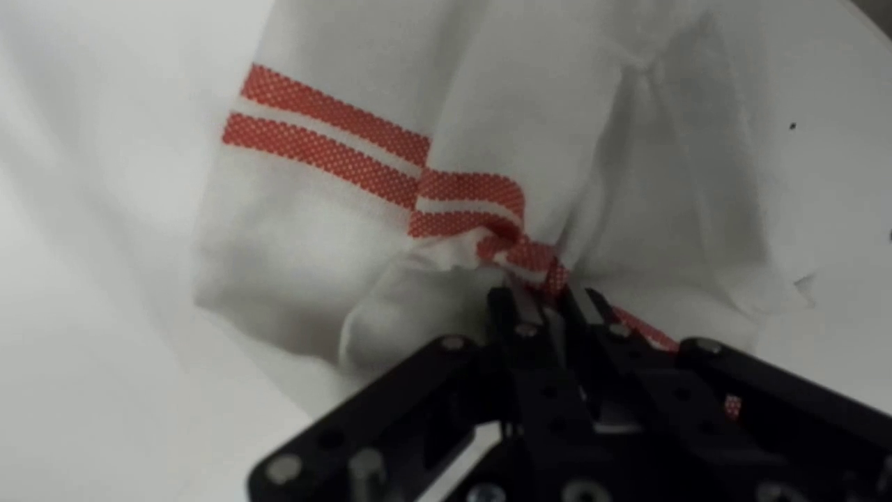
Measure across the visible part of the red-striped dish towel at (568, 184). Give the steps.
Actual span ≈ 16.9 cm
Opposite edges: (209, 184), (764, 184)
Span in the image = 764 - 209 = 555 px
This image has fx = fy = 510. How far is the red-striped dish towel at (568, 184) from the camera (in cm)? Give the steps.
Depth = focal length × actual span / span in the image = 510 × 16.9 / 555 = 15.5 cm
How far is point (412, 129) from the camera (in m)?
0.147
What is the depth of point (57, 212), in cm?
15.1
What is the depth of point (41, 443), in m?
0.185
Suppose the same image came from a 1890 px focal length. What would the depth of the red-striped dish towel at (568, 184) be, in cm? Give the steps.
Depth = focal length × actual span / span in the image = 1890 × 16.9 / 555 = 57.6 cm
